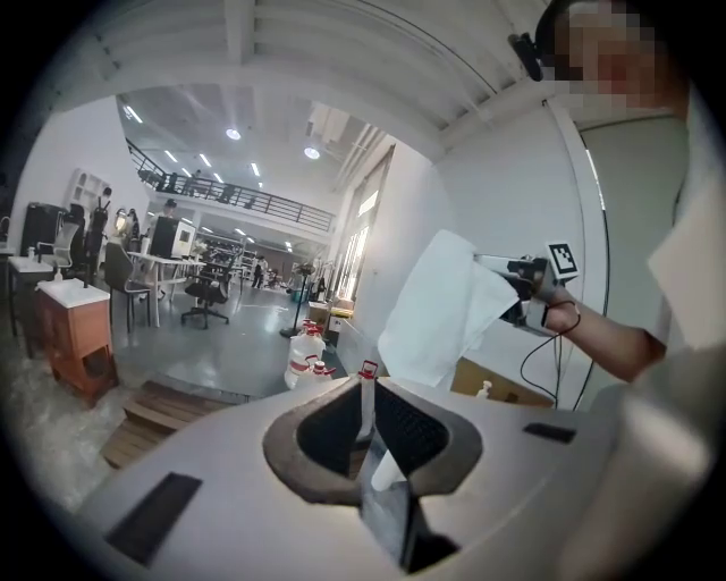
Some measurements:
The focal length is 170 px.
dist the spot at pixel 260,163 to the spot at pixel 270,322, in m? 5.739 meters or so.
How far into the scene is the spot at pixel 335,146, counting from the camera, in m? Depth: 4.645 meters.
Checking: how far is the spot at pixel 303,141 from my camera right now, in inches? 174.8 inches or so.
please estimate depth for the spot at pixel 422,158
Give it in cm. The camera is 168.3 centimeters from the spot at pixel 422,158.
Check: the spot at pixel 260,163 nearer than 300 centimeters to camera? No.
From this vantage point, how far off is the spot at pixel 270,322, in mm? Maybe 2835 millimeters.
